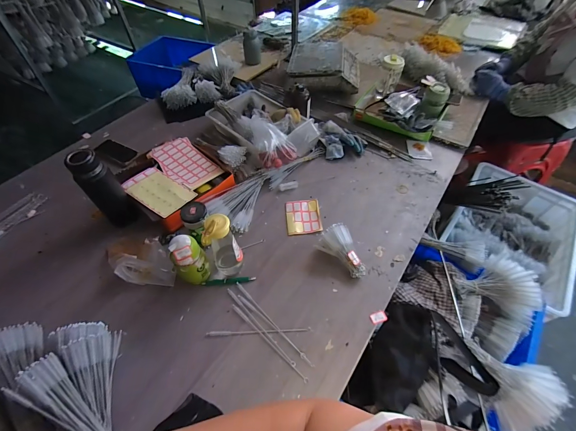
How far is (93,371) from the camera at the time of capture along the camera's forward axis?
560 mm

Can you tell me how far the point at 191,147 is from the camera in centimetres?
95.8

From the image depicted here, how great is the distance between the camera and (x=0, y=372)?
0.56 m

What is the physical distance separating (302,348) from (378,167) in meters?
0.63

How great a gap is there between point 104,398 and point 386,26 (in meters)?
2.08

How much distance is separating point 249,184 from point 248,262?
0.884 ft

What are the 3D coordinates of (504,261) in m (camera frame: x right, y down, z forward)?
(0.632, 0.134, 0.833)

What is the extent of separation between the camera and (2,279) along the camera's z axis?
2.409 ft

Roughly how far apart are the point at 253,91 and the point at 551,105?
1146 millimetres

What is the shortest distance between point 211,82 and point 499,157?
4.522ft

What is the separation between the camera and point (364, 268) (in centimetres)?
71.7

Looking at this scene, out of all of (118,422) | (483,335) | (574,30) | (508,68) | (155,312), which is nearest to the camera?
(118,422)

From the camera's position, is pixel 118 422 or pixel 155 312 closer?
pixel 118 422

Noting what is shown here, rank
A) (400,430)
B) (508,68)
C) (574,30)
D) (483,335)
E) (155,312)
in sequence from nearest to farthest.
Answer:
(400,430) → (155,312) → (483,335) → (574,30) → (508,68)

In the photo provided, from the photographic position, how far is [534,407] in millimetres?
601

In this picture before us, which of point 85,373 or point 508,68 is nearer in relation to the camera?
point 85,373

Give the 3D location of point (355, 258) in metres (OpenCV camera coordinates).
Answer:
(0.169, 0.108, 0.717)

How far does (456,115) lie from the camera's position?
3.656 ft

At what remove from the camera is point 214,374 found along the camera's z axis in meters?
0.60

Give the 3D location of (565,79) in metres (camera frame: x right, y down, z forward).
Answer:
(1.013, -0.497, 1.038)

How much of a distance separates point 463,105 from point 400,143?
0.36m

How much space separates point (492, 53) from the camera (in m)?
1.41

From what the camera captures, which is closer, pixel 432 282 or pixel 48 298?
pixel 48 298
